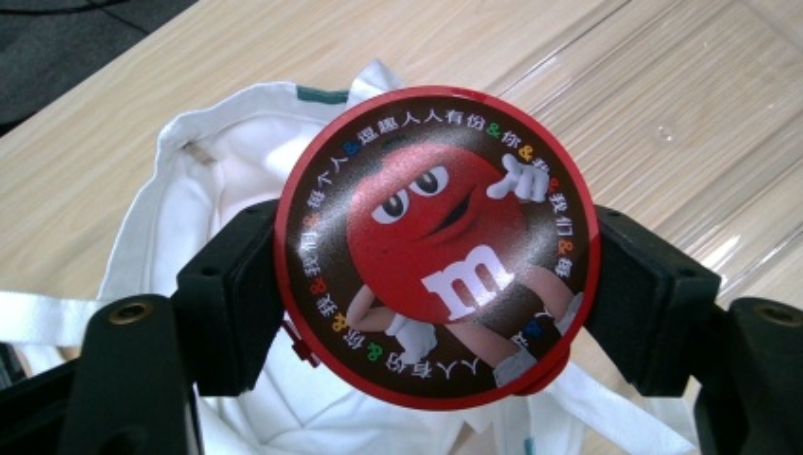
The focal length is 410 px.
width (the red candy-brand lid seen at (438,236)) (cm) = 6.7
the red candy-brand lid seen at (438,236) observed depth (cm) = 8.4
